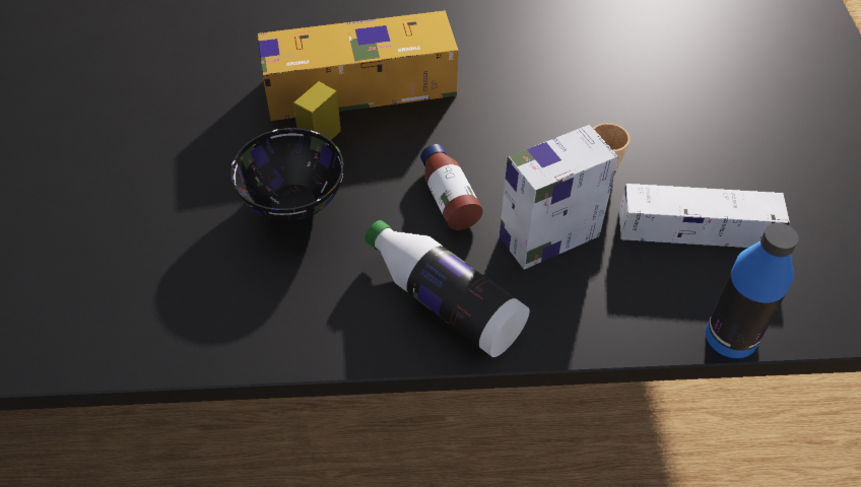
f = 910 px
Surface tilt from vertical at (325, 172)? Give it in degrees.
39 deg.
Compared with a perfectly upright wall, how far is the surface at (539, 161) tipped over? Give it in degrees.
90 deg.
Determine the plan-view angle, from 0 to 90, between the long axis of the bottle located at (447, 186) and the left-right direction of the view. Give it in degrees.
69 deg.
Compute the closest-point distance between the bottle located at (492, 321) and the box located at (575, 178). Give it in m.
0.06 m.
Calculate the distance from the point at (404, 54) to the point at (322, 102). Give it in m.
0.13 m.
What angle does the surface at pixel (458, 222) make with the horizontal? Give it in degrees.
90 deg.
